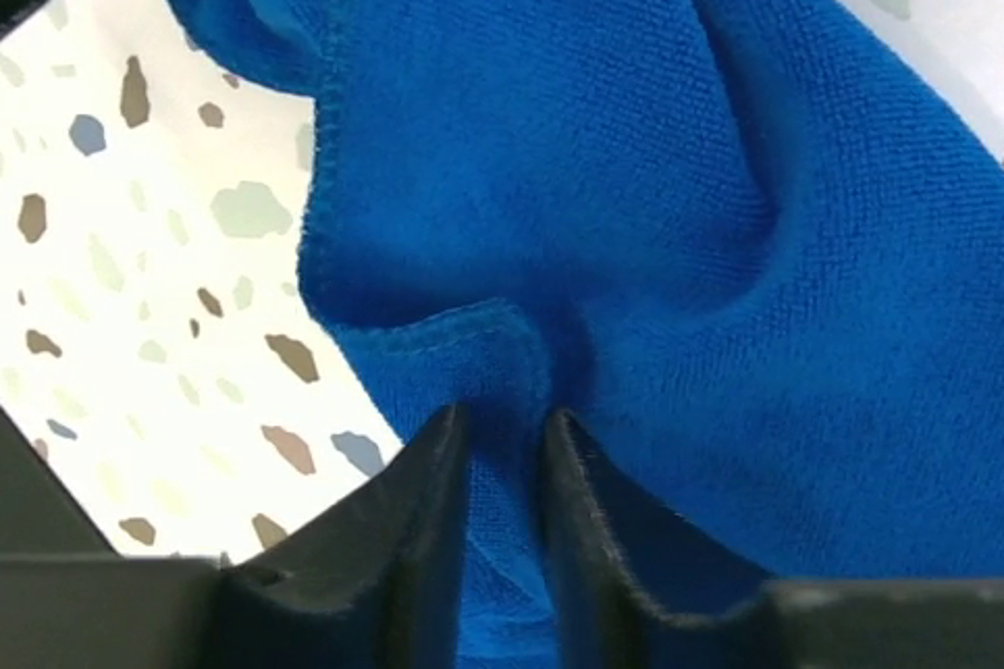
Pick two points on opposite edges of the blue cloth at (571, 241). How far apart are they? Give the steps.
Physical size ≈ 10.7 cm
Edge pixels: (325, 325), (952, 114)
Size in pixels = √((952 − 325)² + (325 − 114)²) = 662 px
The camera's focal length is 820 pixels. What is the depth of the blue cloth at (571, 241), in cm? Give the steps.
Depth = focal length × physical size / size in pixels = 820 × 10.7 / 662 = 13.3 cm
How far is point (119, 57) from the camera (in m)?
0.22
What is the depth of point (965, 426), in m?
0.13
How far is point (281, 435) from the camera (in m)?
0.24
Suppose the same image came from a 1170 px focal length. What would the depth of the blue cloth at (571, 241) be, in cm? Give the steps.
Depth = focal length × physical size / size in pixels = 1170 × 10.7 / 662 = 18.9 cm
